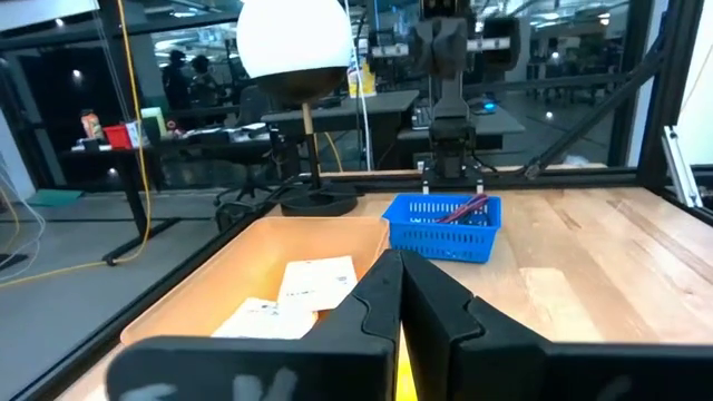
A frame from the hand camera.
Find the orange tray and give the pixel. Not visible? Then just say none.
Answer:
column 223, row 277
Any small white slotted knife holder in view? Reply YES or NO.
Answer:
NO
Distance from the point at column 30, row 265 to the point at column 50, row 314 (metres)?
Answer:
0.98 m
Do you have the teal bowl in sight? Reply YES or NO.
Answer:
NO
Estimate depth: the blue bin. In metres, please. Not visible? Then just say none.
Answer:
0.46 m
